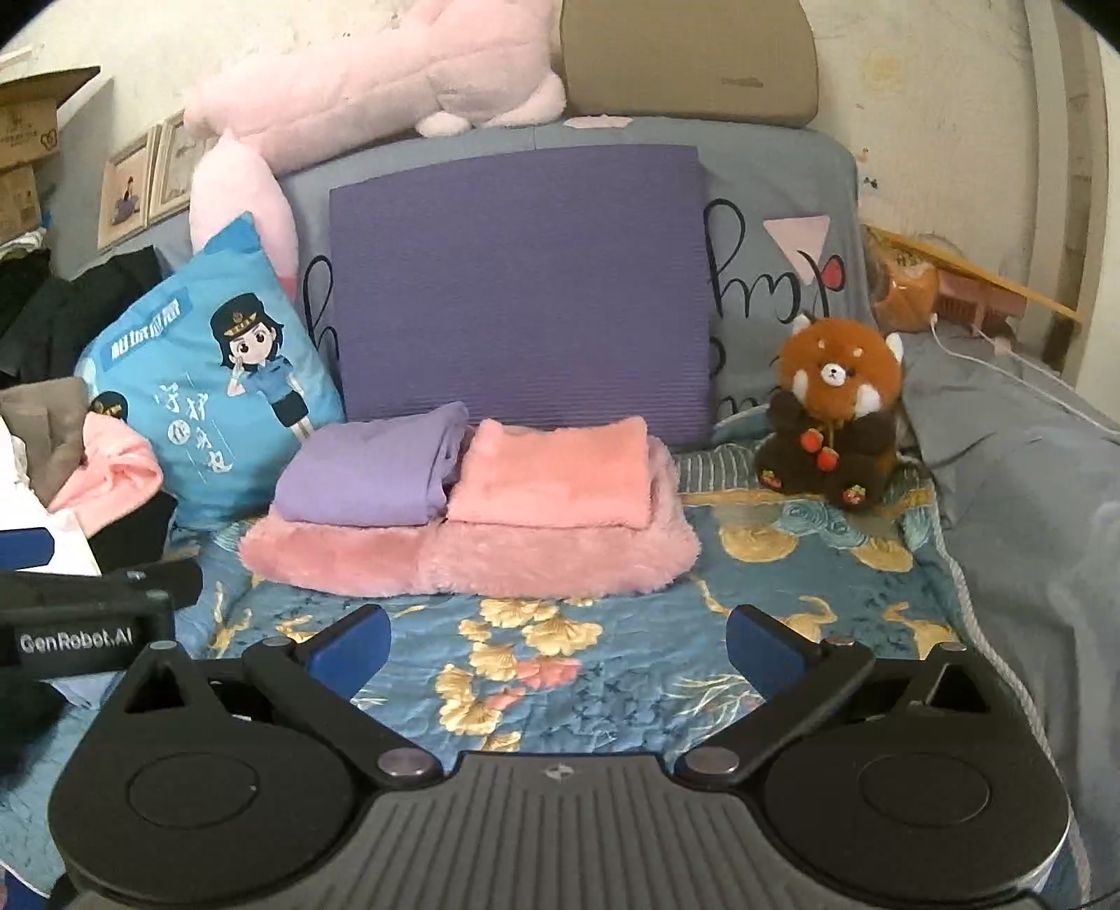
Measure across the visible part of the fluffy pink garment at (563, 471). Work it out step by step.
Actual size ≈ 17.6 cm
Edge pixels: (460, 471), (651, 472)
Apparent size = √((651 - 460)² + (472 - 471)²) = 191 px
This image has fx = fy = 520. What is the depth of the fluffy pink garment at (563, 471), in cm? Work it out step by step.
Depth = focal length × actual size / apparent size = 520 × 17.6 / 191 = 47.9 cm
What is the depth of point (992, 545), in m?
0.363
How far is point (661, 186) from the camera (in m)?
0.534
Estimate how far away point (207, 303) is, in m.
0.518
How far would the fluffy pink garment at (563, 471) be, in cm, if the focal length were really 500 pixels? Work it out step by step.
Depth = focal length × actual size / apparent size = 500 × 17.6 / 191 = 46.1 cm
